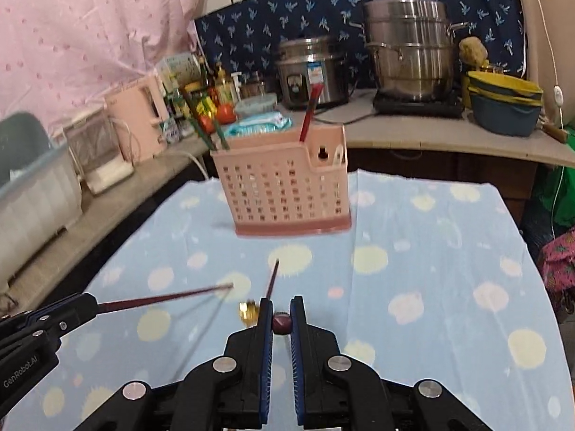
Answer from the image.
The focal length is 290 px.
Measure the width of the pink perforated plastic utensil basket from the image. Answer in a sentence.
Answer:
The real width of the pink perforated plastic utensil basket is roughly 7.2 inches.
Estimate, in the real 3D scene, the distance from the red chopstick at (303, 134) to the pale blue spotted cloth at (431, 287). Answer in a sentence.
Answer:
From the red chopstick at (303, 134) to the pale blue spotted cloth at (431, 287) it is 10.7 inches.
